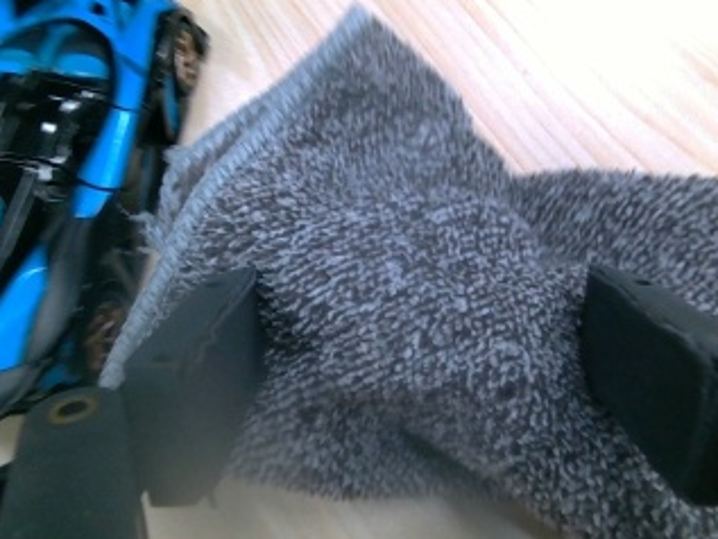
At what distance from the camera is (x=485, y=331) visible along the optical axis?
0.091 m

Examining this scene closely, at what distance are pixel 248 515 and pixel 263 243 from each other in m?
0.066

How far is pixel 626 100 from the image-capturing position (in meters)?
0.168

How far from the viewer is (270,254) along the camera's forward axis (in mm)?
97

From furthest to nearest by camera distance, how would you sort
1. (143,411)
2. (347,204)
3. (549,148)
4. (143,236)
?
(549,148) → (143,236) → (347,204) → (143,411)

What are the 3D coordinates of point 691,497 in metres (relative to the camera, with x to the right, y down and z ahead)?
(0.046, 0.032, 0.066)

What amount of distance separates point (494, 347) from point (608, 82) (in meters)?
0.131

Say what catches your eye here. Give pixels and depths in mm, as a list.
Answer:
- grey terry cloth (411, 225): 101 mm
- car (3, 168): 114 mm

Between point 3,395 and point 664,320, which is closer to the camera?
point 664,320

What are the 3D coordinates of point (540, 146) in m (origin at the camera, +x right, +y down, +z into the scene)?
(0.060, -0.041, 0.160)

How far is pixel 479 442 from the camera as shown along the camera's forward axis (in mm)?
89

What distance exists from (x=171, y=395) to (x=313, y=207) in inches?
2.00

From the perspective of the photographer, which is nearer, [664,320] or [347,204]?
[664,320]

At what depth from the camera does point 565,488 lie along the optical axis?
0.087 m

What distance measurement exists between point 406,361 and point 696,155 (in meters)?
0.138

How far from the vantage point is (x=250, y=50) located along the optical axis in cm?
17.5

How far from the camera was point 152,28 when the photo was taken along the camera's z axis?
145mm

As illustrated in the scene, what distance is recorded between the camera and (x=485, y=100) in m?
0.167
